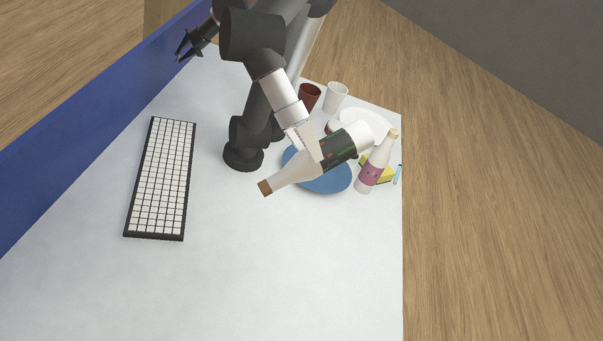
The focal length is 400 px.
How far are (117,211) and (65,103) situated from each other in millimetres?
264

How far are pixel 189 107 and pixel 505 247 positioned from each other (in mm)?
1931

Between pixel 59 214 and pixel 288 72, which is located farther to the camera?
pixel 288 72

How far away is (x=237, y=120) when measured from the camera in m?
1.08

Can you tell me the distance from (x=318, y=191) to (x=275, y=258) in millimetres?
264

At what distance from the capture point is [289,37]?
2.845 feet

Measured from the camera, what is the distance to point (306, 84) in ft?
4.73

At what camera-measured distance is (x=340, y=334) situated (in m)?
0.89

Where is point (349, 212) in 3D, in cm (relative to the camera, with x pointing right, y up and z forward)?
(13.9, -12.3, 116.9)

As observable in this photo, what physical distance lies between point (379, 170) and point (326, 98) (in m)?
0.43

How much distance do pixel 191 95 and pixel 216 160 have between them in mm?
313

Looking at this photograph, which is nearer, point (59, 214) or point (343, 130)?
point (343, 130)

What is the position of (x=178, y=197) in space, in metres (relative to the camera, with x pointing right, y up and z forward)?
(-0.306, -0.068, 1.000)

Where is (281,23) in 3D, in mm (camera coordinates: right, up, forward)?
(-34, 255, 700)

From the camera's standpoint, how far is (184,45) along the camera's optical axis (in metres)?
1.24

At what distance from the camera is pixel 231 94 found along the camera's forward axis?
4.652 ft

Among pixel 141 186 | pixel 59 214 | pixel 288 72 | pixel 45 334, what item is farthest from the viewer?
pixel 288 72

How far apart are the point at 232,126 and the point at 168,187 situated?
9.46 inches

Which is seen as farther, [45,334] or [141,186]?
[141,186]

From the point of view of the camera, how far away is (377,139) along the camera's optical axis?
148.1 centimetres

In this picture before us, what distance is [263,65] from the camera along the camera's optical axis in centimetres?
69.5

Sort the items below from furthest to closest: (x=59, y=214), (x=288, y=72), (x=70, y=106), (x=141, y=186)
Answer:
1. (x=288, y=72)
2. (x=141, y=186)
3. (x=59, y=214)
4. (x=70, y=106)

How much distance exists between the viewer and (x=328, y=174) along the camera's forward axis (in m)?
1.26
